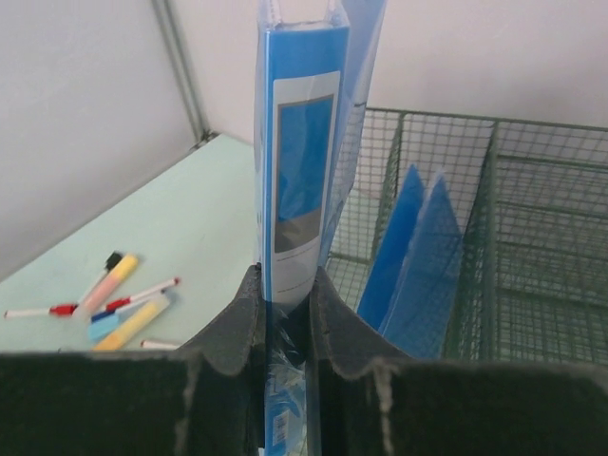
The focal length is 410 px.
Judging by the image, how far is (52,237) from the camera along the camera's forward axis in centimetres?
75.9

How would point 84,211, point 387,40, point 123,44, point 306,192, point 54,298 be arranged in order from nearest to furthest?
point 306,192 < point 387,40 < point 54,298 < point 123,44 < point 84,211

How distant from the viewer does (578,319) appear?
50.9 centimetres

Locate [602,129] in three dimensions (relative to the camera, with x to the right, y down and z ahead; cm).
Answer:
(26.5, -8.7, 36.7)

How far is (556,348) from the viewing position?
1.593 ft

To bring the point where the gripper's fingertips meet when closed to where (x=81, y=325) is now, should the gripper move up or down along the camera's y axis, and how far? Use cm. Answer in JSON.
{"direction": "down", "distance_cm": 12.0}

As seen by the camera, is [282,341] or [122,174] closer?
[282,341]

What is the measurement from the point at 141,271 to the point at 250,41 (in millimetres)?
408

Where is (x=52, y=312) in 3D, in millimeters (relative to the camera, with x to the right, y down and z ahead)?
(-362, 121, 575)

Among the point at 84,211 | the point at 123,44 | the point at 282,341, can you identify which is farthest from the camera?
the point at 84,211

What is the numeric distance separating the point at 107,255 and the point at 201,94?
0.390 meters

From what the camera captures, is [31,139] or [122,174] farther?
[122,174]

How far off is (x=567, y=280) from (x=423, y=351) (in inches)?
9.09

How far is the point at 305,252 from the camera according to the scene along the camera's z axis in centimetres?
10.6

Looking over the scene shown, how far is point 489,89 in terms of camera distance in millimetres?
469

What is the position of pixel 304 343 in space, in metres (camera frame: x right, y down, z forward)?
(0.000, 0.035, 0.124)

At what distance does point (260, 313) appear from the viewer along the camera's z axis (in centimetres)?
9.9

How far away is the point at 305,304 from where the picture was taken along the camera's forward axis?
11.7 cm

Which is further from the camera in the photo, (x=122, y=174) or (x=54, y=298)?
(x=122, y=174)

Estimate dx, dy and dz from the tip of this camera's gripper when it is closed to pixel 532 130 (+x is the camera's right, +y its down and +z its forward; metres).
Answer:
(0.242, -0.118, 0.279)

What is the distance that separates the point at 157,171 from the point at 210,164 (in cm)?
15.6

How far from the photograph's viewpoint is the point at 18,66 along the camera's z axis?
60.5 centimetres

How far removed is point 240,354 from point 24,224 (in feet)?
2.619

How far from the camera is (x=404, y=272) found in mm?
359

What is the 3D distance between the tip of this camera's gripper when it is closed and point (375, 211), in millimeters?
543

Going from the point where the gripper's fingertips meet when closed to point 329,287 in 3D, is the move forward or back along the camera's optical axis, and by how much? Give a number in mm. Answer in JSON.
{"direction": "back", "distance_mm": 30}

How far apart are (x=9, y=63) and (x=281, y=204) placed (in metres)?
0.704
